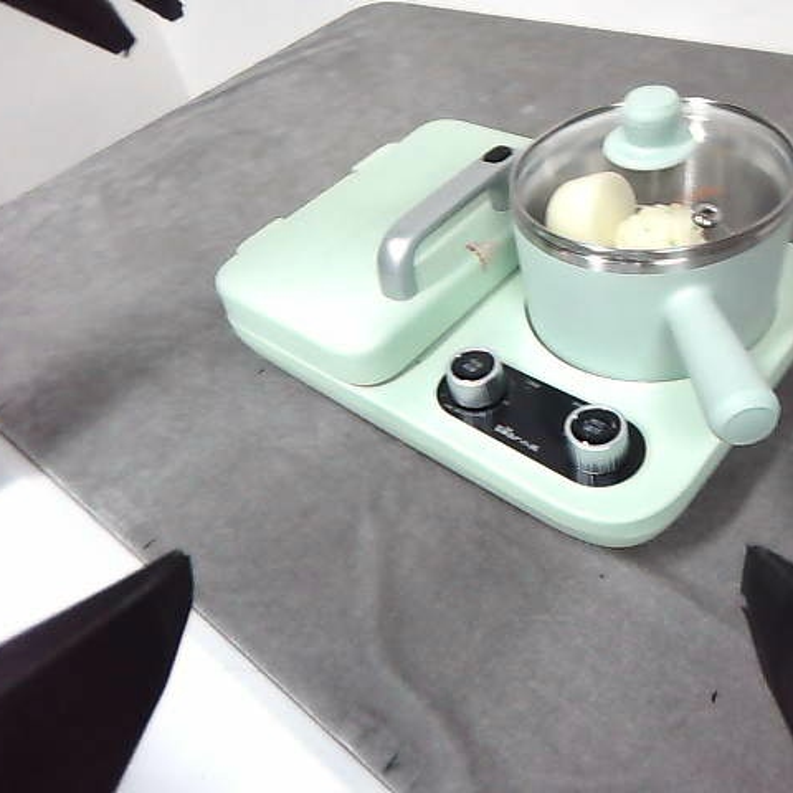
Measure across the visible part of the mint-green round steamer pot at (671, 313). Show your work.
Physical span: about 14.5 cm
Edge pixels: (517, 249), (780, 274)
Span in the image = sqrt((780 - 517)^2 + (274 - 249)^2) = 264 px
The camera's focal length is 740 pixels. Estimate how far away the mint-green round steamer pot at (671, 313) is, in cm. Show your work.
Depth = focal length * physical span / span in the image = 740 * 14.5 / 264 = 40.6 cm
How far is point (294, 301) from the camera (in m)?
0.481
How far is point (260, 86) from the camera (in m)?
0.951
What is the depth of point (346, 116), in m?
0.854
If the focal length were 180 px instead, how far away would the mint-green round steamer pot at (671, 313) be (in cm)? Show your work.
Depth = focal length * physical span / span in the image = 180 * 14.5 / 264 = 9.9 cm
